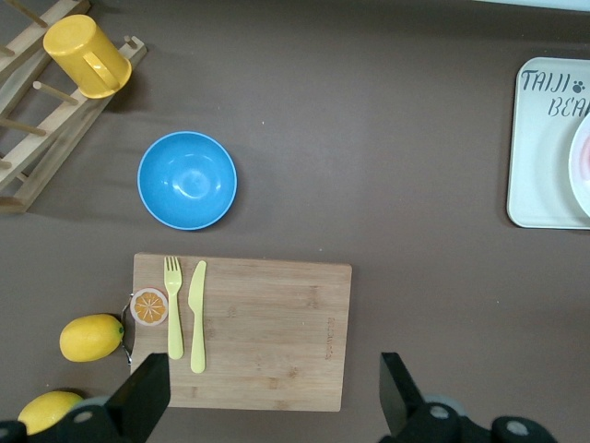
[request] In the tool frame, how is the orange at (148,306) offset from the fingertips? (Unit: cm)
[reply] Left by 21.4 centimetres / down by 9.2 centimetres / forward by 36.2 centimetres.
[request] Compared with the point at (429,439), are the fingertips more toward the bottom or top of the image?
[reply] Top.
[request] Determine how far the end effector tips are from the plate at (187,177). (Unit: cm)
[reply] 41.3 centimetres.
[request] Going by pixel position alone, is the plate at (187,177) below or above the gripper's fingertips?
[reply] Above.
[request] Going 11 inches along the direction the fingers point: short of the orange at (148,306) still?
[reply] Yes.
